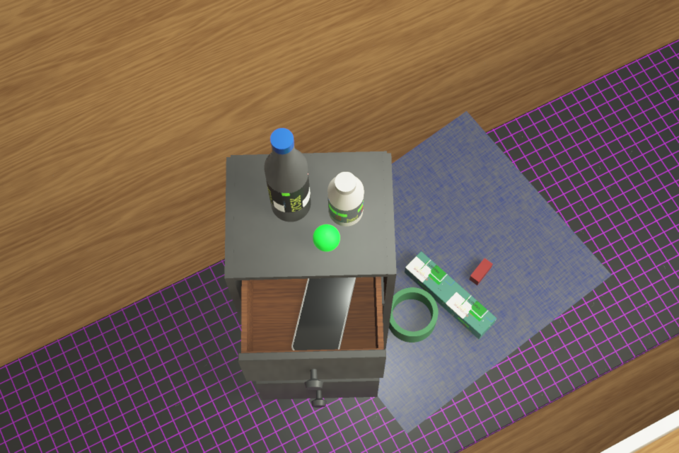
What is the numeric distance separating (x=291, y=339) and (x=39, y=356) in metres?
0.60

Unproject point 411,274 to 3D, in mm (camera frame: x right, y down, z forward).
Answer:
(138, 91, 2040)

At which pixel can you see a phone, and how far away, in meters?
[323,313], 1.691 meters

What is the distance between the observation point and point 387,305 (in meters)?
1.72

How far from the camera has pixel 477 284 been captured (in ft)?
6.73

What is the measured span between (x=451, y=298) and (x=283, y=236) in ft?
1.76

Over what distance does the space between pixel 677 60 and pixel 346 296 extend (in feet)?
3.23

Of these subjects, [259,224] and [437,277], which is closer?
[259,224]

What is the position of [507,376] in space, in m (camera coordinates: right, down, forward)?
(0.315, 0.282, 1.998)

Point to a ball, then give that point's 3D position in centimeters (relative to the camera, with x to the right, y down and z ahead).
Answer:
(326,238), at (-1.9, 1.7, 153.8)

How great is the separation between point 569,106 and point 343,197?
33.71 inches

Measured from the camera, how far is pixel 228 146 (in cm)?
287.2

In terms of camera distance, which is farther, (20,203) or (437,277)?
(20,203)

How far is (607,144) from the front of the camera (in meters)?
2.16

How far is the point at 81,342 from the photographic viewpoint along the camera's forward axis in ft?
6.65

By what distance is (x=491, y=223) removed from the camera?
6.898 feet

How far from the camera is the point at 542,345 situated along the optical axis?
2018mm

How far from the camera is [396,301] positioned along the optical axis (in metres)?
2.01

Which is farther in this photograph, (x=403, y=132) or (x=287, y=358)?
(x=403, y=132)
